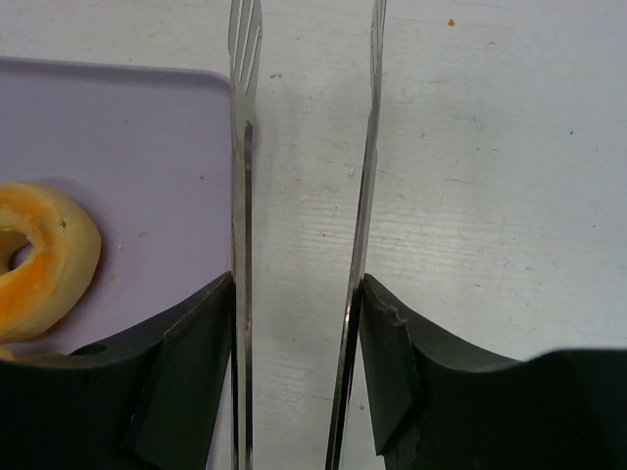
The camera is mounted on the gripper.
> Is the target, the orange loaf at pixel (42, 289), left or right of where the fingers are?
Left.
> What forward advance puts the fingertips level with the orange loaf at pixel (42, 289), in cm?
2.0cm.
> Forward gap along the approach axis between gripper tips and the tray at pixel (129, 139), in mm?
115mm.
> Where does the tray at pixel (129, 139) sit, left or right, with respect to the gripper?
Left.
